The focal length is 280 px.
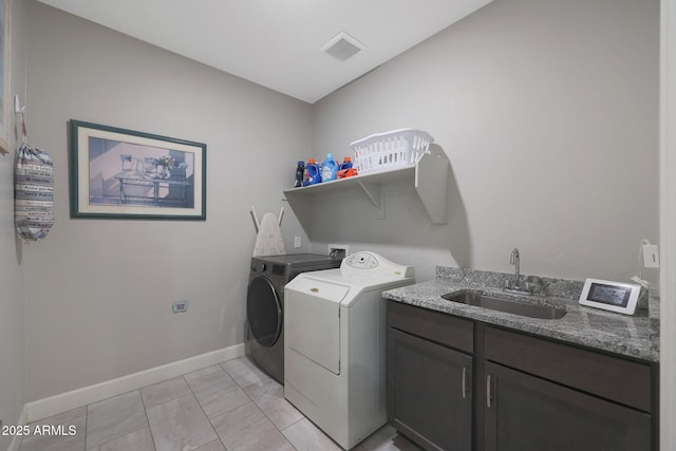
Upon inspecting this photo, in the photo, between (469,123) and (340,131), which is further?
(340,131)

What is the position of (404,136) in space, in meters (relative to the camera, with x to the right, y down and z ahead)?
(0.43, -0.58, 1.81)

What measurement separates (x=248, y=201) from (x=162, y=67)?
1.23 metres

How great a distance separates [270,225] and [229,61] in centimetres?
146

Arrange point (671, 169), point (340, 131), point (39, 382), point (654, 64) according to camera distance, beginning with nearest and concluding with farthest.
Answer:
point (671, 169), point (654, 64), point (39, 382), point (340, 131)

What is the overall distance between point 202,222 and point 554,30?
269 cm

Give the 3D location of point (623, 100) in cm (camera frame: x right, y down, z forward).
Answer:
(133, -58, 129)

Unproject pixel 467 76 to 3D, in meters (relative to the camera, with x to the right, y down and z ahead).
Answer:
(0.85, -0.98, 1.82)

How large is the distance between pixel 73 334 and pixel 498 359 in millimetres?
2511

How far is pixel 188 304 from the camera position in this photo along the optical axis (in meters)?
2.30

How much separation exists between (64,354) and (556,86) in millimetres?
3356

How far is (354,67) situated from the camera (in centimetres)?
240

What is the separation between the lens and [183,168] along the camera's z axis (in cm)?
226

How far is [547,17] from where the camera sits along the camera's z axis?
4.92 feet

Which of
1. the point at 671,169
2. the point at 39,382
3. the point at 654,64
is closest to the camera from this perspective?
the point at 671,169

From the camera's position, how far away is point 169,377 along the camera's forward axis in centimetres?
218

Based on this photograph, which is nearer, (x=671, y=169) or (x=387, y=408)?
(x=671, y=169)

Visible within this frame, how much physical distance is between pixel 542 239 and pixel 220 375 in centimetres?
248

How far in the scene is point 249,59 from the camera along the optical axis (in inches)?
90.1

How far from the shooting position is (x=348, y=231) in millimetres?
2676

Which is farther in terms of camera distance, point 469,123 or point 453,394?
point 469,123

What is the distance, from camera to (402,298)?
1432 mm

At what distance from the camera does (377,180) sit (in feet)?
7.12
